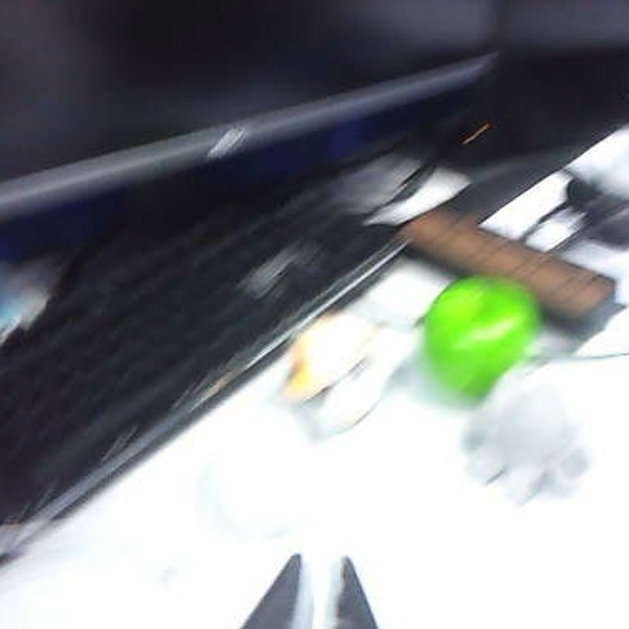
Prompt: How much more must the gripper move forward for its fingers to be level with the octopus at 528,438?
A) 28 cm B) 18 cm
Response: A)

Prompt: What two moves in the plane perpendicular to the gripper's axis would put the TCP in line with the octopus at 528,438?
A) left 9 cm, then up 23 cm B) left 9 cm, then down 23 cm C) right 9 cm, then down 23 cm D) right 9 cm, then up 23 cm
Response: C)

